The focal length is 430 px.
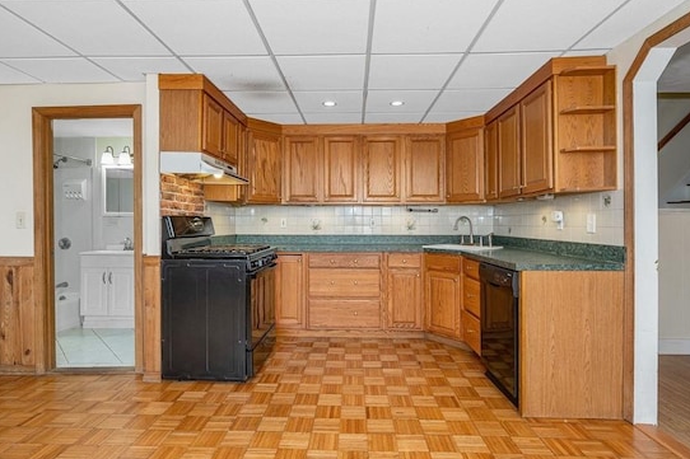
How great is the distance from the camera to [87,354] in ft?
12.3

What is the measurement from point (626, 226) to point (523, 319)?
786mm

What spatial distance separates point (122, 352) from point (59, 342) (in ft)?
2.68

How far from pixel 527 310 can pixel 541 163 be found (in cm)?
102

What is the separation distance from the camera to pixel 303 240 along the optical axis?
4884 mm

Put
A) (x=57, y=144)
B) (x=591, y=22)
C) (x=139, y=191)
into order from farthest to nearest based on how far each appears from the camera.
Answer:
(x=57, y=144) > (x=139, y=191) > (x=591, y=22)

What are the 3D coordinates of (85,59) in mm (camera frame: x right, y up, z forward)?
(-1688, 1111, 2749)

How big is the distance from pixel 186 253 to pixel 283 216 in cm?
186

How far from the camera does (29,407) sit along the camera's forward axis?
2.63 metres

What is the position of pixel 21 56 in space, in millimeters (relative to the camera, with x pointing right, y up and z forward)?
(-2077, 1109, 2697)

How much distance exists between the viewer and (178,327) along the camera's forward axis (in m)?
3.07

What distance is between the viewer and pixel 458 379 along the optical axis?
10.3 feet

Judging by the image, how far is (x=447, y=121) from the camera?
14.3 feet

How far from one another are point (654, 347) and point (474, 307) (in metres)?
1.27

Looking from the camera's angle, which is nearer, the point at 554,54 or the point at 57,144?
the point at 554,54

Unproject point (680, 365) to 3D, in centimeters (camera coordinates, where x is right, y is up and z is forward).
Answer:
(264, -107, 344)

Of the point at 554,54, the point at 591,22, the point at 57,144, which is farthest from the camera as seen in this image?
the point at 57,144

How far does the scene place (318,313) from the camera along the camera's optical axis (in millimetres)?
4200

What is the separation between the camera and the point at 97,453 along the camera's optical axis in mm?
2105

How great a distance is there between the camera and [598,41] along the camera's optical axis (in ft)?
8.26

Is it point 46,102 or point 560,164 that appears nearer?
point 560,164

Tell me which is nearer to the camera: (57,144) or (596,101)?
(596,101)

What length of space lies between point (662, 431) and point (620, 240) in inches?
41.2
